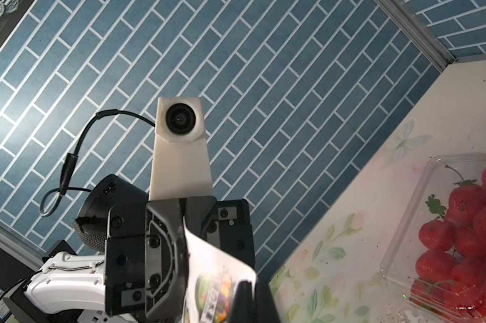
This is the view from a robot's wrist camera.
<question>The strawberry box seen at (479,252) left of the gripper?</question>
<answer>nope</answer>
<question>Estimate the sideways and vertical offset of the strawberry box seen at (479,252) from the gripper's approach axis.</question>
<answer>right: 25.9 centimetres, then down: 16.6 centimetres</answer>
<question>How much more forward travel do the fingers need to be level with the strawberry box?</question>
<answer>roughly 16.4 centimetres</answer>
